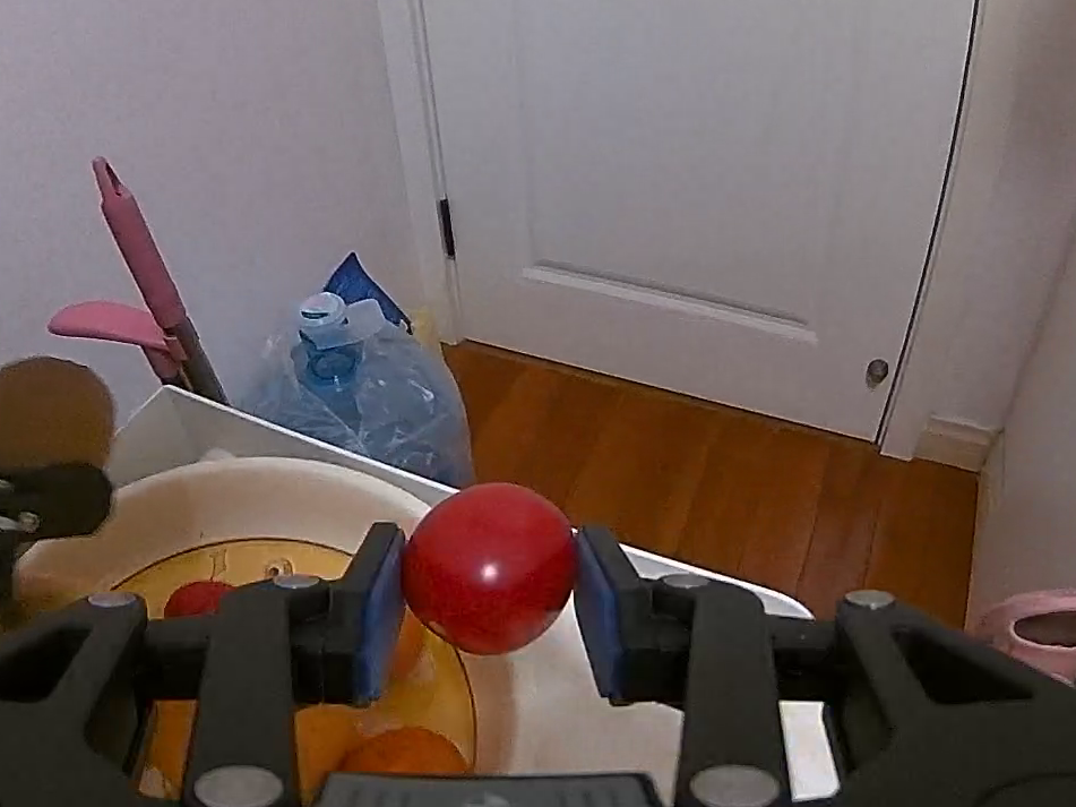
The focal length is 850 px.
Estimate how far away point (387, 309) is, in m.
1.330
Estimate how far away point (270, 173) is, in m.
1.073
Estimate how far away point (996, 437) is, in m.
1.149
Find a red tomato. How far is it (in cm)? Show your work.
Pixel: (487, 565)
Opposite edges: (425, 518), (556, 614)
Size in the image = √((556 - 425)² + (614 - 518)²) = 162 px
True size ≈ 2.6 cm
Distance = focal length × true size / size in the image = 850 × 2.6 / 162 = 13.6 cm
